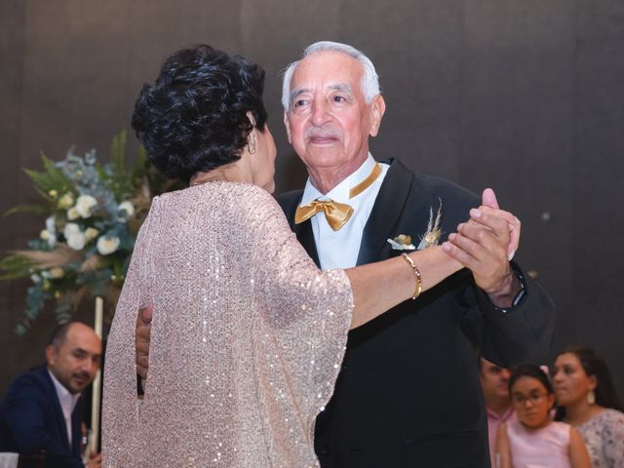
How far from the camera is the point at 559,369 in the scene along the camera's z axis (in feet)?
17.3

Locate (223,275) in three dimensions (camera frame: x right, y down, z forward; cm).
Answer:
(-18, 8, 192)

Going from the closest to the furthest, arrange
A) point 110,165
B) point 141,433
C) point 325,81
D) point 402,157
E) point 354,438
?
point 141,433, point 354,438, point 325,81, point 110,165, point 402,157

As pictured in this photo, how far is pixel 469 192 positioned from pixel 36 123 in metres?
5.38

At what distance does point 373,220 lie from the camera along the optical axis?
2.67 m

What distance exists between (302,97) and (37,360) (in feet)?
16.4

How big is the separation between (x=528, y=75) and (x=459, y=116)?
1.71 ft

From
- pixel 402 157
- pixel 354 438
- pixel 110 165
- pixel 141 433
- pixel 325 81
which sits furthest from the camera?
pixel 402 157

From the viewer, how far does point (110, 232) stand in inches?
192

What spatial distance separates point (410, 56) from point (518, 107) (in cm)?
84

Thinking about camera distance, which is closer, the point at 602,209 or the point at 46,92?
the point at 602,209

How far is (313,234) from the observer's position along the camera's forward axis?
9.20 feet

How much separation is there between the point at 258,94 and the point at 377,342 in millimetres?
744

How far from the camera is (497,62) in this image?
624cm

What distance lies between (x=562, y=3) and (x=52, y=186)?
3411 millimetres

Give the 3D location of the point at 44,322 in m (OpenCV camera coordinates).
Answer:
(-2.05, 0.68, 7.28)

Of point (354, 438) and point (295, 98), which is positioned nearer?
point (354, 438)

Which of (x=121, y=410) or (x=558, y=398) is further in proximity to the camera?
(x=558, y=398)

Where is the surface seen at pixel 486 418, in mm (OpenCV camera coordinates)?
(475, 505, 2594)

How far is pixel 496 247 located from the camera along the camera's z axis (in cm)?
220

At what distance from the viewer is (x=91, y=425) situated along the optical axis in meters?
5.66

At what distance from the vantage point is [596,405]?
5172mm

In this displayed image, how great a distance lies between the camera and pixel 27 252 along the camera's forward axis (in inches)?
191
